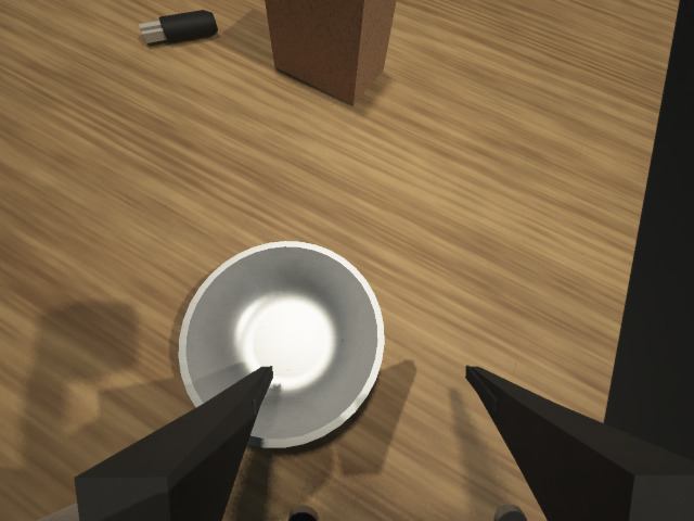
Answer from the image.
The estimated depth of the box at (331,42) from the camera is 20.0cm.
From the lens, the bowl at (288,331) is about 16.2cm away.
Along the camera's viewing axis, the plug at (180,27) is 23.5cm out.
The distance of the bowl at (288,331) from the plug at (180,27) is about 24.2cm.
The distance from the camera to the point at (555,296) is 18.4cm.
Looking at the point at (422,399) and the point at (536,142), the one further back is the point at (536,142).
